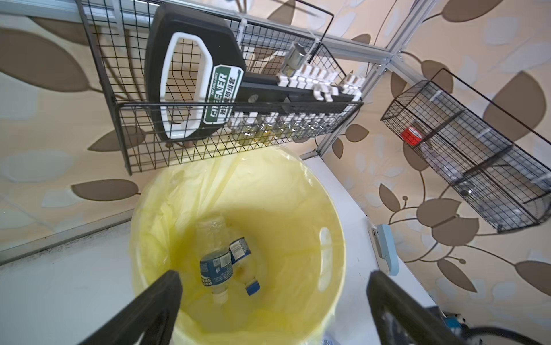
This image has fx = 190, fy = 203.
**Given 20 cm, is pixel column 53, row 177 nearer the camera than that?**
No

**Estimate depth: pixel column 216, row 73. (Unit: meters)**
0.178

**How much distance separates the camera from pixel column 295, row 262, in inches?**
14.2

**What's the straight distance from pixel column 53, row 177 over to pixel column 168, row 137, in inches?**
11.0

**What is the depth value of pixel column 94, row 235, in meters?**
0.420

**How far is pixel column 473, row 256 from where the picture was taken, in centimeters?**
58.6

